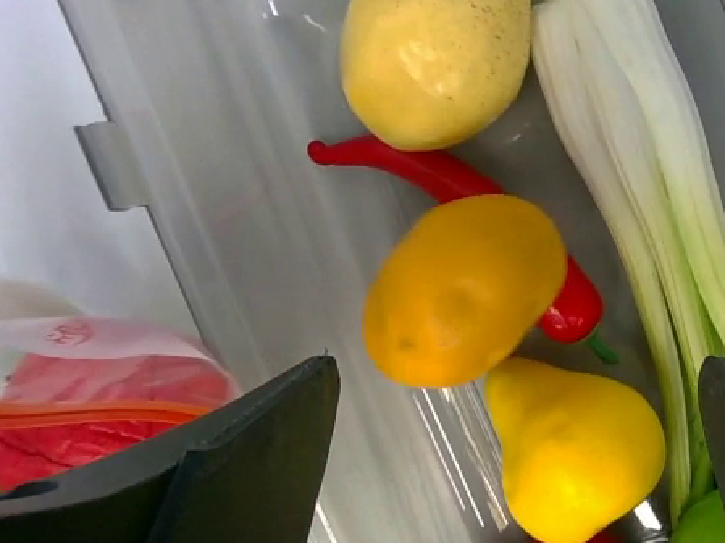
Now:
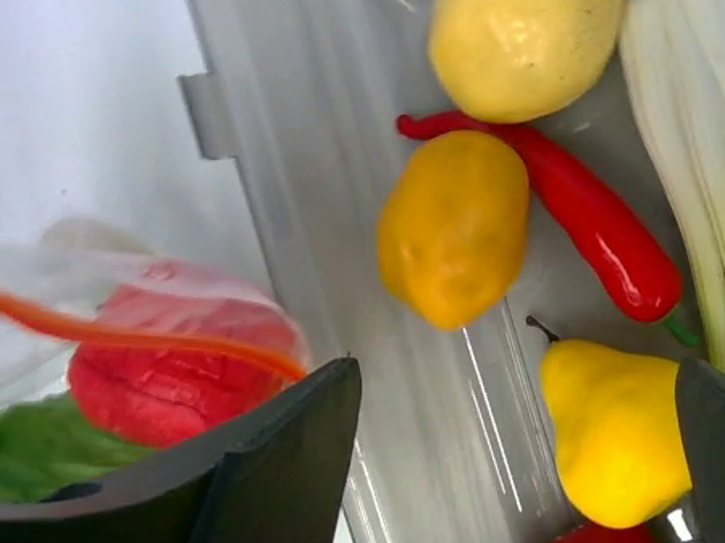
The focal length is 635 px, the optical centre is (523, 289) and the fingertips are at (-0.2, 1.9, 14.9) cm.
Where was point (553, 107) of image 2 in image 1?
[473, 131]
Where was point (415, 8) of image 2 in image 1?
[326, 29]
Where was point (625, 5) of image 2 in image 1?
[533, 19]
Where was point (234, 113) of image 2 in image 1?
[140, 159]
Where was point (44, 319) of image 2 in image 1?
out of view
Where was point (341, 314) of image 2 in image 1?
[274, 350]
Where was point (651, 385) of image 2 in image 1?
[594, 398]
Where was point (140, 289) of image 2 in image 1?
[50, 358]
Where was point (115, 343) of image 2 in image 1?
[28, 424]
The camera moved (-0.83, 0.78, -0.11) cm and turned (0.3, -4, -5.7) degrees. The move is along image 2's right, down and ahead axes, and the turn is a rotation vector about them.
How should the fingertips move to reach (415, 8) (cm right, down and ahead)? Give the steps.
In image 1: (326, 29)
Lens distortion: small, but there's too little parallax to triangulate reliably
Depth ~ 31.2 cm
Right of the camera = (x - centre x) * depth / focal length = (415 - 523) * 31.2 / 635 = -5.3 cm
Down from the camera = (y - centre y) * depth / focal length = (8 - 289) * 31.2 / 635 = -13.8 cm
From the fingertips = (right, down, depth) - fingertips = (-5.3, -13.8, 31.2) - (-0.2, 1.9, 14.9) = (-5.1, -15.7, 16.3) cm
Would the fingertips close on that exact spot? no
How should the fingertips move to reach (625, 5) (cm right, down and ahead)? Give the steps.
In image 1: (533, 19)
Lens distortion: small
With the camera's turn undone = (533, 19) rotated by (-0.3, 4, 5.7) degrees = (604, 26)
Shift in x = 604 - 625 = -21 px
Pixels from centre = 604 - 523 = 81 px
Depth = (focal length * move right - pixels from centre * move ahead) / shift = (635 * (-0.83) - 81 * (-0.11)) / (-21) = (-527.05 - (-8.91)) / (-21) = -518.14 / (-21) = 24.7 cm
Right of the camera = (x - centre x) * depth / focal length = (625 - 523) * 24.7 / 635 = 4.0 cm
Down from the camera = (y - centre y) * depth / focal length = (5 - 289) * 24.7 / 635 = -11.0 cm
From the fingertips = (right, down, depth) - fingertips = (4.0, -11.0, 24.7) - (-0.2, 1.9, 14.9) = (4.2, -12.9, 9.8) cm
Would the fingertips close on that exact spot? no
